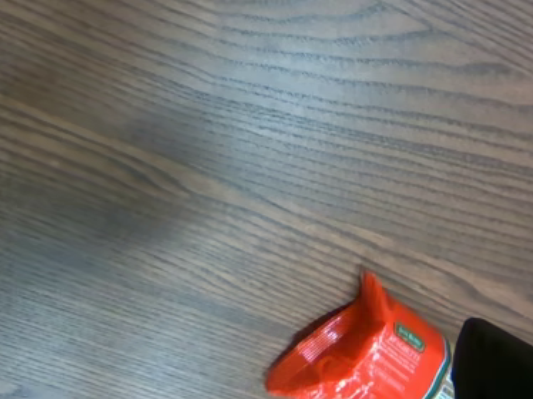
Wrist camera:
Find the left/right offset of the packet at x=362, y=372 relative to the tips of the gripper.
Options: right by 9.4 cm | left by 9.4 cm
right by 9.4 cm
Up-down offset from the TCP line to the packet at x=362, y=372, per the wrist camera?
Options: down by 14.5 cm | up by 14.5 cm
down by 14.5 cm
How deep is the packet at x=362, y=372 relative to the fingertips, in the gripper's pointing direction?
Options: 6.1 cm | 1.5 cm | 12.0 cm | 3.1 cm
12.0 cm
